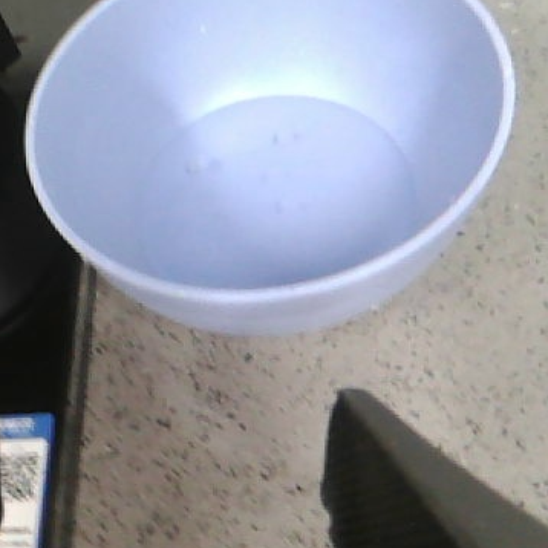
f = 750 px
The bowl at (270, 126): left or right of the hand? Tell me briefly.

For alignment with the bowl at (270, 126), the direction of travel is right.

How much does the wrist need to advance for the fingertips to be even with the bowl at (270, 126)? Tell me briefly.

Looking down the gripper's axis, the fingertips are behind the bowl at (270, 126) by 208 millimeters.

